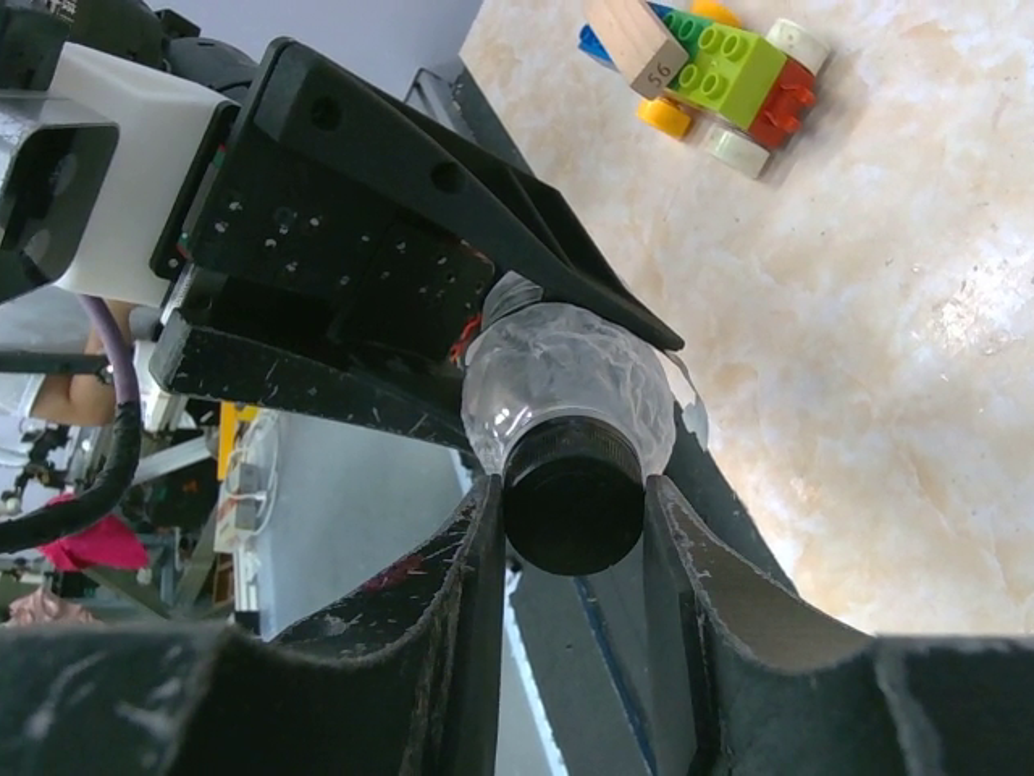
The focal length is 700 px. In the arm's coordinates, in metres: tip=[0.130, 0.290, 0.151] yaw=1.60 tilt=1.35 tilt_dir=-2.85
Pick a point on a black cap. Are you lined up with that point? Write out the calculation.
Black cap: at (572, 468)
Going straight down, the gripper lands at: (899, 550)
Error right in the image ≈ 0.012 m, ignoring height (the point only appears left of the landing spot because of the viewpoint)
Error up in the image ≈ 0.000 m
Image right, in the arm's axes = (cos(yaw), sin(yaw)) = (cos(1.60), sin(1.60)) = (-0.029, 1.000)
Image up, in the arm's axes = (-sin(yaw), cos(yaw)) = (-1.000, -0.029)
Move = error right × image right + error up × image up = 0.012 × (-0.029, 1.000) + 0.000 × (-1.000, -0.029) = (0.000, 0.012) m
Target = tip + move = (0.130, 0.290) + (0.000, 0.012) = (0.130, 0.302) m
Distance to move = √(0.000² + 0.012²) = 0.012 m
Lined up (within 0.02 m)? 0.012 < 0.02, so yes
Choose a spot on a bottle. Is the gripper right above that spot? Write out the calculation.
Bottle: at (567, 400)
Going straight down, the gripper lands at: (899, 550)
Error right in the image ≈ -0.004 m
Error up in the image ≈ 0.021 m
Image right, in the arm's axes = (cos(yaw), sin(yaw)) = (cos(1.60), sin(1.60)) = (-0.029, 1.000)
Image up, in the arm's axes = (-sin(yaw), cos(yaw)) = (-1.000, -0.029)
Move = error right × image right + error up × image up = -0.004 × (-0.029, 1.000) + 0.021 × (-1.000, -0.029) = (-0.021, -0.005) m
Target = tip + move = (0.130, 0.290) + (-0.021, -0.005) = (0.109, 0.285) m
Distance to move = √((-0.021)² + (-0.005)²) = 0.022 m
Lined up (within 0.02 m)? 0.022 ≥ 0.02, so no
